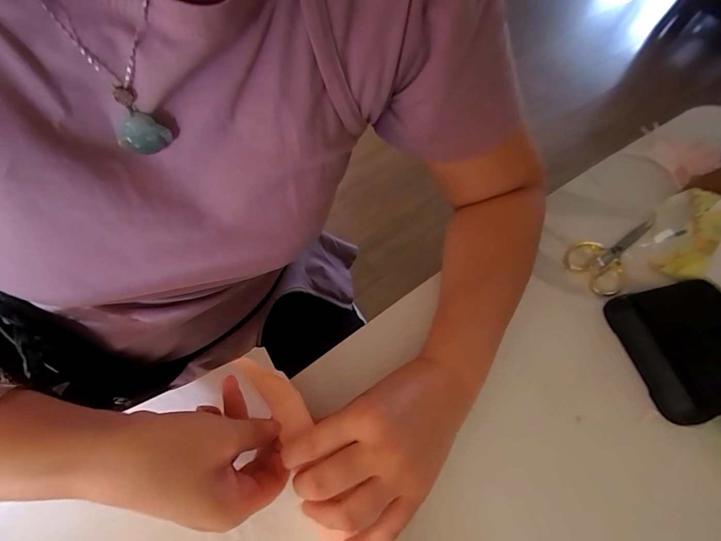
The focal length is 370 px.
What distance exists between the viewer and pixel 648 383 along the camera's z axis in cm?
34.0

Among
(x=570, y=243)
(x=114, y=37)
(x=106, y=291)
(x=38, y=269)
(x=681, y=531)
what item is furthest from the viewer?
(x=570, y=243)

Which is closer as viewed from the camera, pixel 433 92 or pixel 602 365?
pixel 433 92

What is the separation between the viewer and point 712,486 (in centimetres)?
30.0

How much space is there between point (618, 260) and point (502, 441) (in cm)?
23.3

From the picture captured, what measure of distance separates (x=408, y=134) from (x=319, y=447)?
0.243 m

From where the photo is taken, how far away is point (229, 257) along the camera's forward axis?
0.268 metres

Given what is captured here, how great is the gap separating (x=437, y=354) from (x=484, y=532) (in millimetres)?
196

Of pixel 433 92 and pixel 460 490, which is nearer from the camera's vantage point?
pixel 433 92

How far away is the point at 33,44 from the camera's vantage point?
0.535ft

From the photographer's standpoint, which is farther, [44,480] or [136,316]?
[136,316]

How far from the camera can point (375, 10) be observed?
0.699ft

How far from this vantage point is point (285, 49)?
0.207 m

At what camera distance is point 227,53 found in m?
0.198

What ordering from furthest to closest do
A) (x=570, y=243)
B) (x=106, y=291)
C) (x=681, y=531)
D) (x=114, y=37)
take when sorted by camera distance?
(x=570, y=243) > (x=681, y=531) > (x=106, y=291) > (x=114, y=37)

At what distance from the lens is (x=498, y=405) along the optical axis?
0.383 metres

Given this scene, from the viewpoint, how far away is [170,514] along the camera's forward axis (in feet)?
0.665

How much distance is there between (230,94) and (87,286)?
0.480ft

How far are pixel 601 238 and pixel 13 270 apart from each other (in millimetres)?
524

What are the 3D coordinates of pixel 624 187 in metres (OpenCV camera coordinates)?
(0.335, -0.105, 0.472)

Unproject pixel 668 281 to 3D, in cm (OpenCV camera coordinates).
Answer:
(32.9, 1.1, 39.7)

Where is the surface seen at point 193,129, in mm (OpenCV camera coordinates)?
(-97, -82, 217)

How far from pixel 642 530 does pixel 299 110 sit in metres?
0.419
